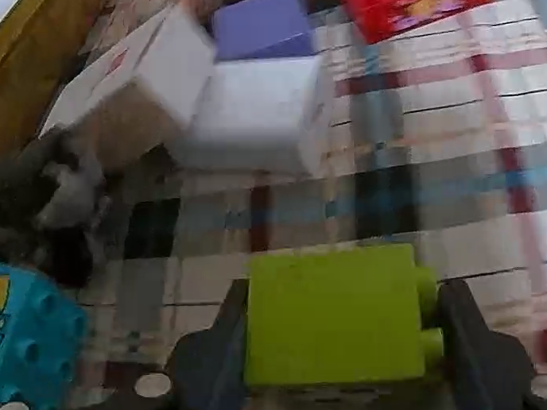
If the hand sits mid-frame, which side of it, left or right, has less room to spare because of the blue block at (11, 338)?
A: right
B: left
B
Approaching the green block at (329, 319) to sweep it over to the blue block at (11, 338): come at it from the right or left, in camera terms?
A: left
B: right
B
